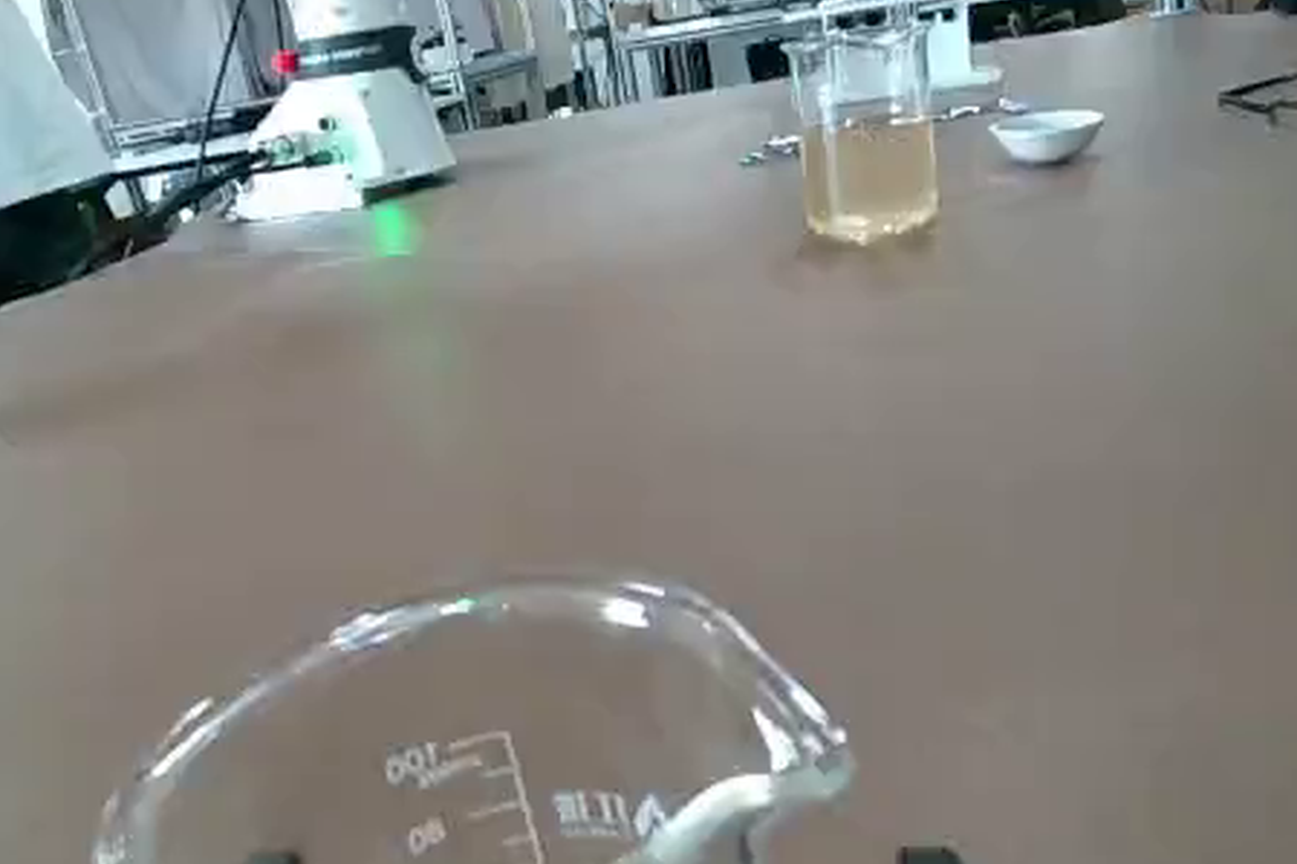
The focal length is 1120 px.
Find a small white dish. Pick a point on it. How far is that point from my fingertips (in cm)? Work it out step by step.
Where the fingertips would meet: pixel (607, 862), depth ≈ 15.6 cm
Small white dish: pixel (1041, 140), depth ≈ 67.3 cm
Ahead = object depth - fingertip depth = 67.3 - 15.6 = 51.7 cm
Right of the fingertips ≈ 23.4 cm
Down from the fingertips ≈ -25.4 cm
Distance = sqrt(ahead^2 + right^2 + down^2) = sqrt(51.7^2 + 23.4^2 + (-25.4)^2) = 62.2 cm
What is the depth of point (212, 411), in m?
0.480
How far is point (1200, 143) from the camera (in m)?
0.683
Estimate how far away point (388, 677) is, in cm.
12.9
